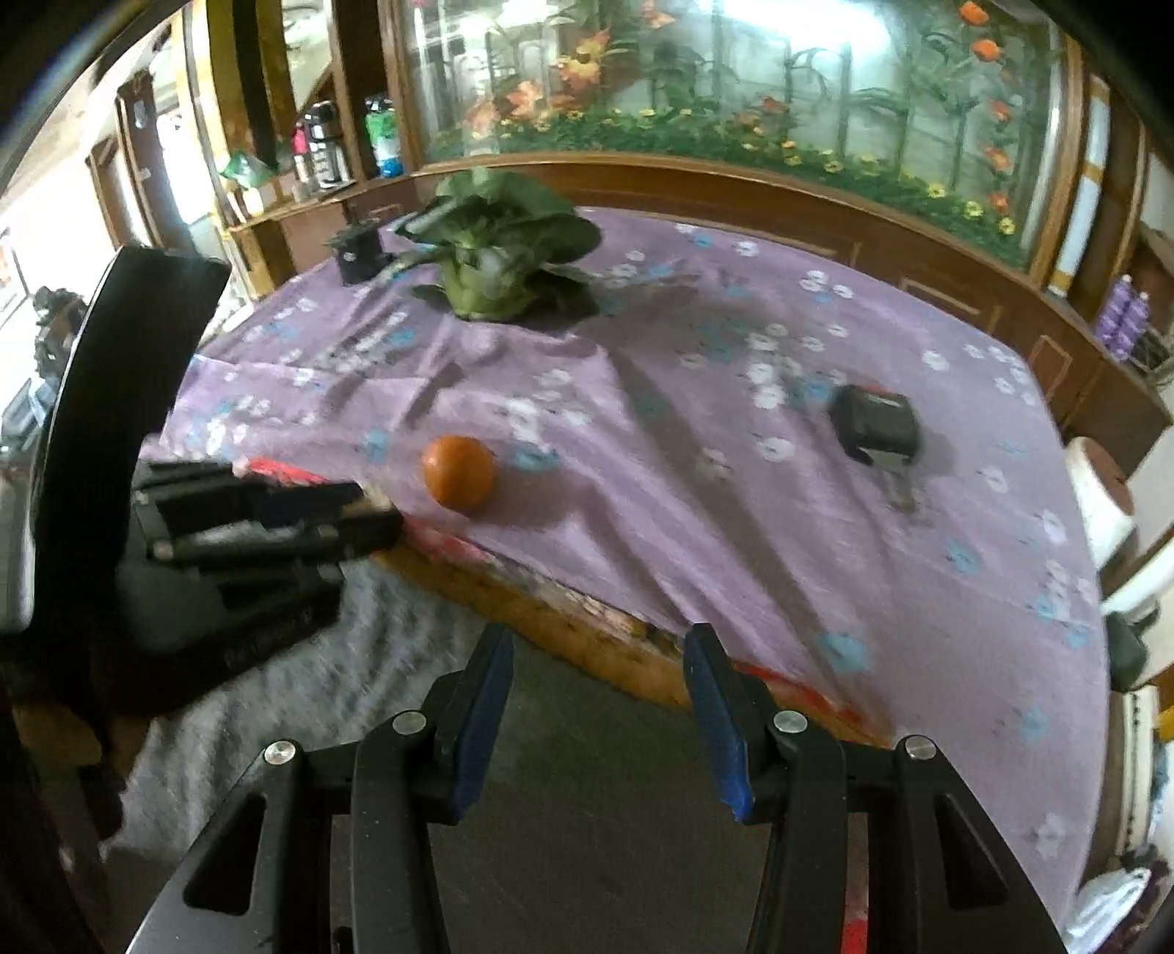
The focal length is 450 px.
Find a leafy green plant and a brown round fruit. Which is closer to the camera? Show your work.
Leafy green plant: at (503, 240), depth ≈ 24.6 cm
Brown round fruit: at (458, 468), depth ≈ 18.6 cm
Depths: 18.6 < 24.6
Closer to the camera: brown round fruit
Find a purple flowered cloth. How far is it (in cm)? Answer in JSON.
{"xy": [862, 610], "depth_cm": 16.8}
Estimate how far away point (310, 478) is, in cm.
21.3
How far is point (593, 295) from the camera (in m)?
0.322
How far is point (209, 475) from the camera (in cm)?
13.6
